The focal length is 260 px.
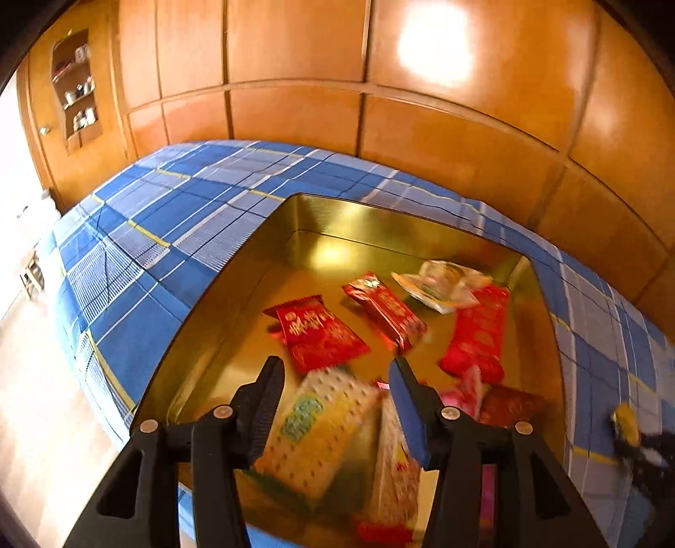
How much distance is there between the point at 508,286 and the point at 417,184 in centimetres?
23.9

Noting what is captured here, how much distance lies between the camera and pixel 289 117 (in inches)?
18.68

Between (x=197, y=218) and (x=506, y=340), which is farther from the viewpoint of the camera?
(x=197, y=218)

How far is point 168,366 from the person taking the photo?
5.53 inches

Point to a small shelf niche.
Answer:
(78, 84)

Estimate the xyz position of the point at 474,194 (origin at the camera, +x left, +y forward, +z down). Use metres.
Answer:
(-0.263, 0.413, -0.187)

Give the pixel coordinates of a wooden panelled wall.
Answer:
(295, 63)

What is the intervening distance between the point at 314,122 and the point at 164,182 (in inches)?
13.22

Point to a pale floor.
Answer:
[38, 380]

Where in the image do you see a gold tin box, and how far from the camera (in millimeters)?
(228,312), 202 millimeters

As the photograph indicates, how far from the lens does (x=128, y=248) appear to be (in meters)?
0.276

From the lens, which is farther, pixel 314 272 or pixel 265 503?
pixel 314 272

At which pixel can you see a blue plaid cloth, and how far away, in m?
[169, 219], 0.318 m

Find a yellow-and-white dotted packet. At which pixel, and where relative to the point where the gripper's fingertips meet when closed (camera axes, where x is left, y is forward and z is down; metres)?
[312,430], offset (0.014, 0.012, 0.049)

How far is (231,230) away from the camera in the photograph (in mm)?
301

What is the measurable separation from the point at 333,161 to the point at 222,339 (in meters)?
0.386

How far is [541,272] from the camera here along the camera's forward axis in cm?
28.6

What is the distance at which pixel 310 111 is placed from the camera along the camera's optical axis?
44.4 cm

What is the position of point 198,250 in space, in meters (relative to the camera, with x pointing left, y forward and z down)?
(0.164, 0.276, -0.052)

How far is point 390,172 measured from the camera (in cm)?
42.5

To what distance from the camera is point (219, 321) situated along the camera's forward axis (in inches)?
7.59

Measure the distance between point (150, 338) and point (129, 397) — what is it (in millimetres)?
62

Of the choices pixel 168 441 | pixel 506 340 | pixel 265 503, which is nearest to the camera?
pixel 168 441
